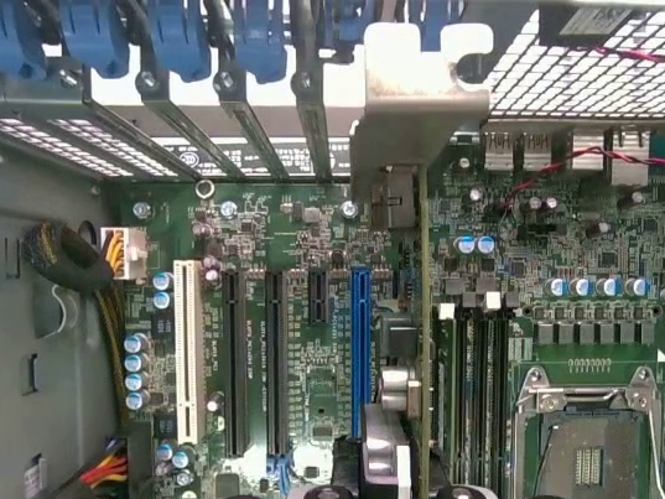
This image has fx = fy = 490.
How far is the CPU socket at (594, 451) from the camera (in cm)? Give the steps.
Real span ~ 7.4 cm
Edge pixels: (512, 451), (660, 451)
Apparent span = 660 - 512 = 148 px
Depth = focal length * real span / apparent span = 490 * 7.4 / 148 = 24.5 cm
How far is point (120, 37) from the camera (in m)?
0.116
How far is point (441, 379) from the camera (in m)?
0.238
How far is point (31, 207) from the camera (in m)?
0.178
